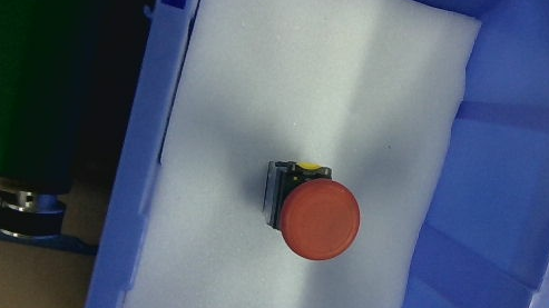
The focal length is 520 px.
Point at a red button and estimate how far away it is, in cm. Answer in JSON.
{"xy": [320, 218], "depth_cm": 23.9}
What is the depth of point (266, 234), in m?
0.31
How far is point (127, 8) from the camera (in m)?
0.31
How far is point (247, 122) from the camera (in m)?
0.30
